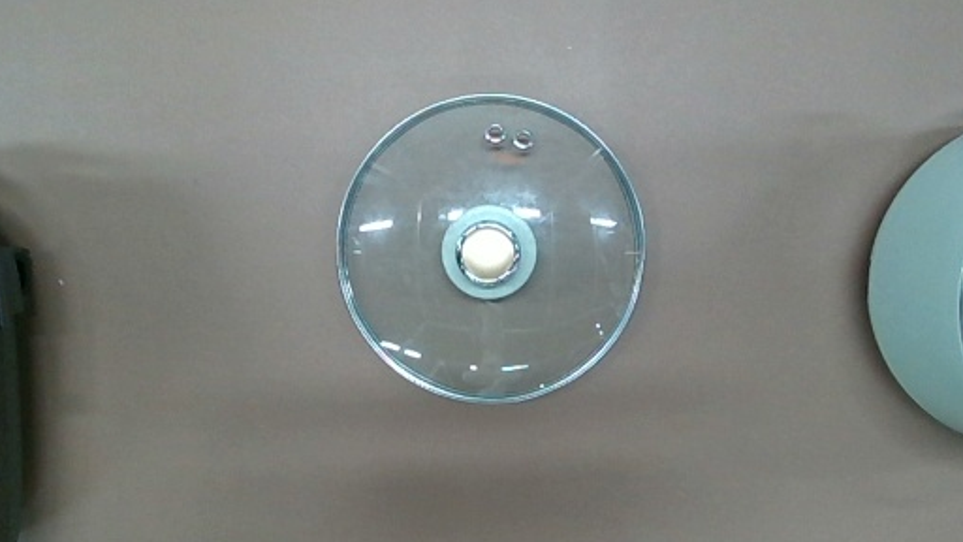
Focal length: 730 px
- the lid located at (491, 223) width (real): 23.8 cm.
